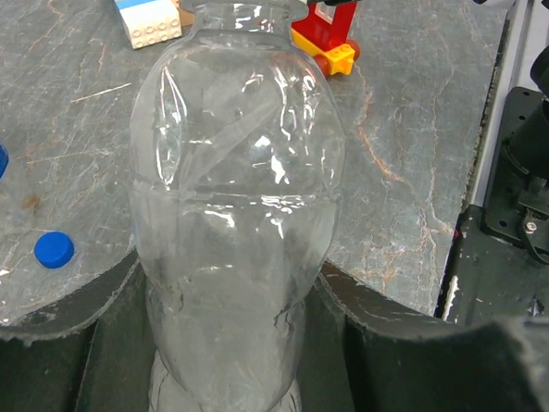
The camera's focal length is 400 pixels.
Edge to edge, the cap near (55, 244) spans 3 centimetres.
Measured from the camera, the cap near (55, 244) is 34 centimetres away.
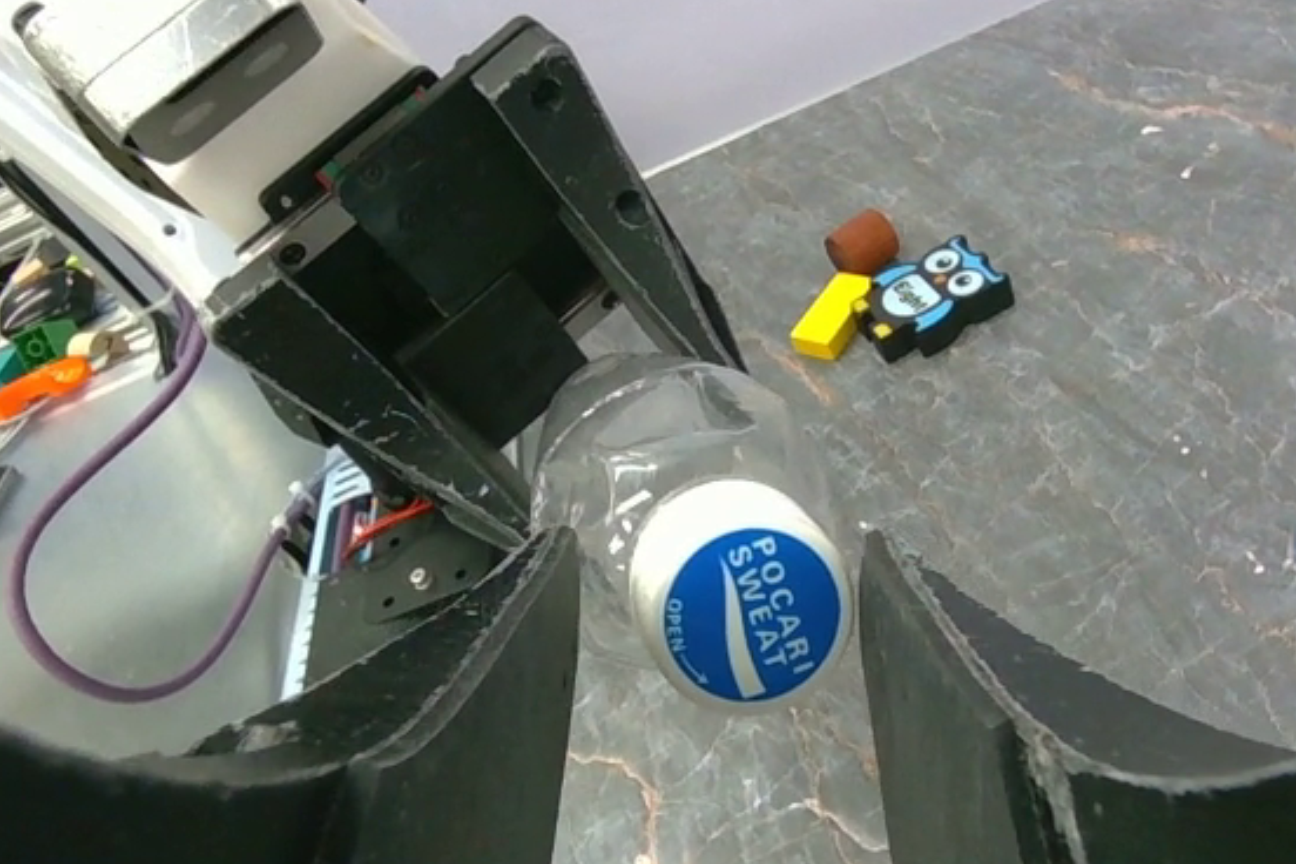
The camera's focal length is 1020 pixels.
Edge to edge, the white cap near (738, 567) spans 3 centimetres.
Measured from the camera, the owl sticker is 49 centimetres away.
